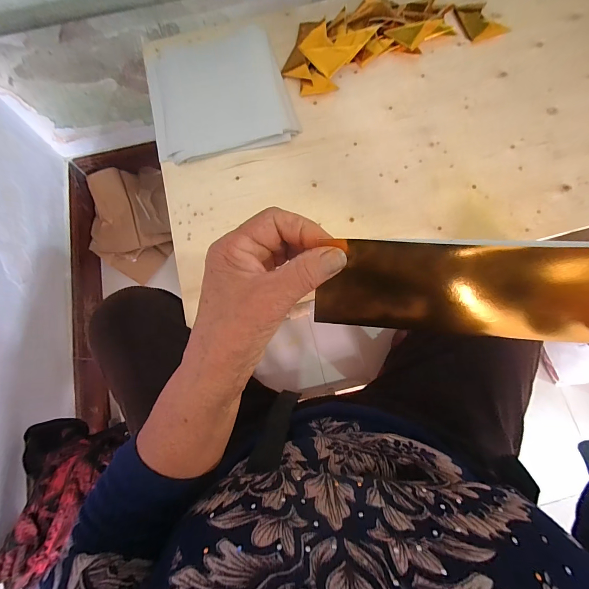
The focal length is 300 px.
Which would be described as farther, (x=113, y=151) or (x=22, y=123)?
(x=113, y=151)

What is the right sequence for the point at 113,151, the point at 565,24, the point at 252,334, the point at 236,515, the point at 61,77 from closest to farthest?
the point at 252,334, the point at 236,515, the point at 565,24, the point at 61,77, the point at 113,151

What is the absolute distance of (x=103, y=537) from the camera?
0.716 feet

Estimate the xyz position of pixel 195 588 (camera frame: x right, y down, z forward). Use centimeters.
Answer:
(-5.3, 15.8, 16.2)

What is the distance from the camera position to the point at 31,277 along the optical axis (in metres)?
0.698

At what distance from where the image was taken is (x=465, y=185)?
0.507 m

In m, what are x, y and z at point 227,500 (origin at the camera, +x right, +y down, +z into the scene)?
(-0.047, 0.143, 0.208)

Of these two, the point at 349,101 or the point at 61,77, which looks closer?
the point at 349,101

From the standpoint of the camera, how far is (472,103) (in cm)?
55.9

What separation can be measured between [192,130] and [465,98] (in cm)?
51.3

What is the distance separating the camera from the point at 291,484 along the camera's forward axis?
21.7cm

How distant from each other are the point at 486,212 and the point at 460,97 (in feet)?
0.804

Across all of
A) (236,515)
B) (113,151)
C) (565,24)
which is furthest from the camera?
(113,151)

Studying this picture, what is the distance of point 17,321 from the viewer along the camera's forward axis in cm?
64.2

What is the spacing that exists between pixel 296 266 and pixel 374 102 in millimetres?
541

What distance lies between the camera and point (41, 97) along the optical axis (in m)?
0.753

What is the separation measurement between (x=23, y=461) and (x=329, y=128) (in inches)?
31.83

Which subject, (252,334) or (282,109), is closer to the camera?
(252,334)

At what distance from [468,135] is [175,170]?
1.738 feet

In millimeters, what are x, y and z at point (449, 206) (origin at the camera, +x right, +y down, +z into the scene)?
(256, -145, 497)

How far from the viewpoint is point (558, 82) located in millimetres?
570

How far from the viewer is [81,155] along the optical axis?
926 mm

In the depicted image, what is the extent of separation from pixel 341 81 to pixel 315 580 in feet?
2.331
